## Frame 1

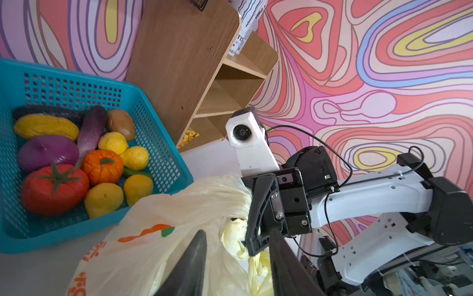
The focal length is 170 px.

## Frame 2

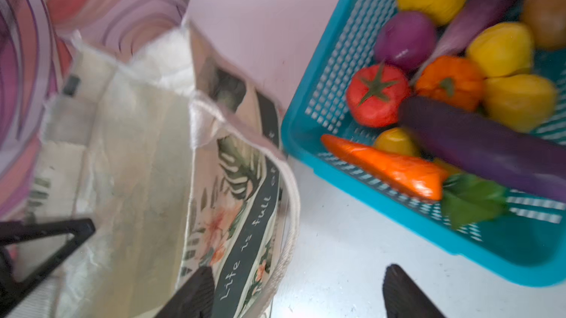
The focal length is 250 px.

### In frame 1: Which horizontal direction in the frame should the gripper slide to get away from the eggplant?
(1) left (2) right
2

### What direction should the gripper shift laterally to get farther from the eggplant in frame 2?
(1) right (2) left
2

